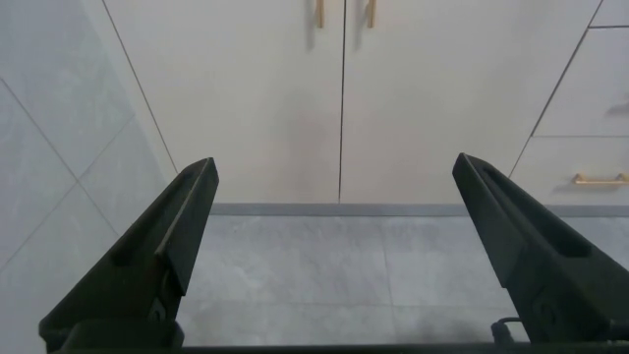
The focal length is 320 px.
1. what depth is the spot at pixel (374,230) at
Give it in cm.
Roughly 96.2 centimetres.
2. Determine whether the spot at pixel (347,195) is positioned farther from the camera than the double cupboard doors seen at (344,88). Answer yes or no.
yes
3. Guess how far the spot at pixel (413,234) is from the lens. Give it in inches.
Maybe 37.3 inches.
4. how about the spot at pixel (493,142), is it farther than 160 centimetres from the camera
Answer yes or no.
no
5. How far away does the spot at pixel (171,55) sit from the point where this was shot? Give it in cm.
Somewhere near 60.5 centimetres.
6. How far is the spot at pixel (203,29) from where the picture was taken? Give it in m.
0.571 metres.
